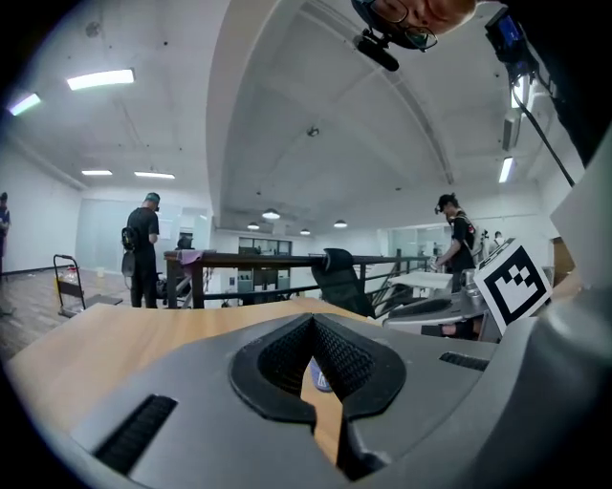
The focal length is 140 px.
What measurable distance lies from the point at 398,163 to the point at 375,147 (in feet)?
3.136

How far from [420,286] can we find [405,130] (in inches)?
116.57

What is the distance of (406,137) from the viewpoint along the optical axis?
2.282m

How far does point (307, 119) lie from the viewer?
219.1cm

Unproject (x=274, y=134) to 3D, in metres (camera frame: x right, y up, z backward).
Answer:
(-0.692, 2.225, -2.497)

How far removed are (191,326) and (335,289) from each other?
813 mm

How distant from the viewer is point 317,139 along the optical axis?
2682 millimetres

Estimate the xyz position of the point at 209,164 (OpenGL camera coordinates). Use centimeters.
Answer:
(-138.3, 109.6, -164.0)

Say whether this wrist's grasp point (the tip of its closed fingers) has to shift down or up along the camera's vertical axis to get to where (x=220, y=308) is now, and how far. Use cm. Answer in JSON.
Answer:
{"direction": "down", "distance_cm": 27.1}

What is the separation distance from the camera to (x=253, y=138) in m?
2.531

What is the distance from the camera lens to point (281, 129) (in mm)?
2393

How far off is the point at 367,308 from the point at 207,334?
1082 mm

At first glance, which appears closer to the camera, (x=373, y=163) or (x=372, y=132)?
(x=372, y=132)

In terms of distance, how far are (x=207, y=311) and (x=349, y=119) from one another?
327.6cm

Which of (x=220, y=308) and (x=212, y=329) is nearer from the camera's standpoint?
(x=212, y=329)

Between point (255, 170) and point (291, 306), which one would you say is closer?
point (291, 306)

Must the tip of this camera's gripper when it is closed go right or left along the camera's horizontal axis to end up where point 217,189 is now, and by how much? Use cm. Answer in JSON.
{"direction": "left", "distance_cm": 177.5}

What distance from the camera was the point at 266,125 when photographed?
2268mm

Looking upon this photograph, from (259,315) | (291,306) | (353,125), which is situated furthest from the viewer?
(353,125)

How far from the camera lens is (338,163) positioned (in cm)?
346.3

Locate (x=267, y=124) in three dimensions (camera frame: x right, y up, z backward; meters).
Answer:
(-0.793, 2.265, -2.244)

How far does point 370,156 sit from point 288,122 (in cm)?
207.5

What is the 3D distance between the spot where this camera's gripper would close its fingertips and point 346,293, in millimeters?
974

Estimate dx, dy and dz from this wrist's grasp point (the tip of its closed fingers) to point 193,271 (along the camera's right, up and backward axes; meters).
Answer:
(-0.628, -0.103, -0.539)

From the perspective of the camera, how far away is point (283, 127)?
7.703 ft

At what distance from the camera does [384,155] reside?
296.4 centimetres

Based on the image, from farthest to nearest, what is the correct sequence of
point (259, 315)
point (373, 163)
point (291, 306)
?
point (373, 163), point (291, 306), point (259, 315)
